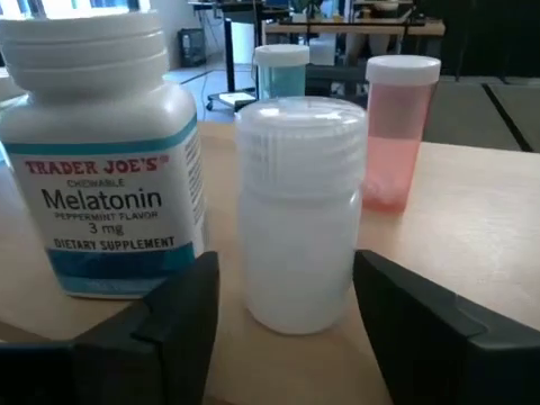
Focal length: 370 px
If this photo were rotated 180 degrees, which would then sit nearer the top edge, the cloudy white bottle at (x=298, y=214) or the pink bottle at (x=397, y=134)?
the cloudy white bottle
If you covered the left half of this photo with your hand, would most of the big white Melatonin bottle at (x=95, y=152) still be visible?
no
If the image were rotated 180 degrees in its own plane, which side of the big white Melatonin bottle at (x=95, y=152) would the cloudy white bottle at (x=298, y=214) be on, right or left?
left
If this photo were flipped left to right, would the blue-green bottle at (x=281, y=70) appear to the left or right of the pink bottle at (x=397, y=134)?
right
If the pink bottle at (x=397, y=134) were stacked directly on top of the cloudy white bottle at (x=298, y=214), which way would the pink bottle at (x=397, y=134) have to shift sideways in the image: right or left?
left
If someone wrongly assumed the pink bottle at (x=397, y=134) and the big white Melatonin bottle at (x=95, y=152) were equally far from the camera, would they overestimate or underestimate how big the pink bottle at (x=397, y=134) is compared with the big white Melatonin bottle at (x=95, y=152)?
underestimate
